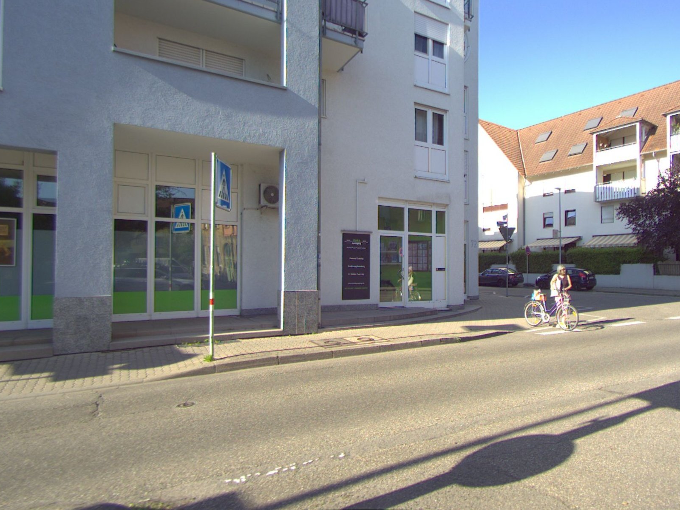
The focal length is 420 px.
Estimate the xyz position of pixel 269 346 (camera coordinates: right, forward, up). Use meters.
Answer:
(-1.51, 9.08, -1.89)

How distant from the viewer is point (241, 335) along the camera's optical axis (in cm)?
1008

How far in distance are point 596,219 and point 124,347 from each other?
34570 mm

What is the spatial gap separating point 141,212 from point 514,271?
31326 millimetres

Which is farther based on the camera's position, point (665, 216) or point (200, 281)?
point (665, 216)

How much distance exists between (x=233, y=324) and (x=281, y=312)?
1963 mm

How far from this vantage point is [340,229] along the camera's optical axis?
11.7 meters

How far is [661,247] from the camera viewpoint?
28.5m

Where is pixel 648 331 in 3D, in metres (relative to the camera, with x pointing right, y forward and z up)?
(8.17, 10.56, -1.94)

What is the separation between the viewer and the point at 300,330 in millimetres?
9261

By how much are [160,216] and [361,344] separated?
6.95 meters

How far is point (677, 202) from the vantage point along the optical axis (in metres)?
23.9

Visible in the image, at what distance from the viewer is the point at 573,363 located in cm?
749

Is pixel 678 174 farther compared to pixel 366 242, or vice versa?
pixel 678 174

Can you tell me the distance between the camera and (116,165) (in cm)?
913

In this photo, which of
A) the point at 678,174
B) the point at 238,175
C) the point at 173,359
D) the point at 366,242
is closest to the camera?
the point at 173,359

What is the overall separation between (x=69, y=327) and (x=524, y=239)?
37484mm

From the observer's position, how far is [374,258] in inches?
480

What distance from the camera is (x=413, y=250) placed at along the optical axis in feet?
46.6

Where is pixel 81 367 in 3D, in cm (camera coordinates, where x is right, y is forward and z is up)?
(-441, 745, -185)

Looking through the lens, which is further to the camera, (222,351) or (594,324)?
(594,324)

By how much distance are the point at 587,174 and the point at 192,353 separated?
114 feet

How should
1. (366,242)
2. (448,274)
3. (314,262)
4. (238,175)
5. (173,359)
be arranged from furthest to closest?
(448,274), (366,242), (238,175), (314,262), (173,359)
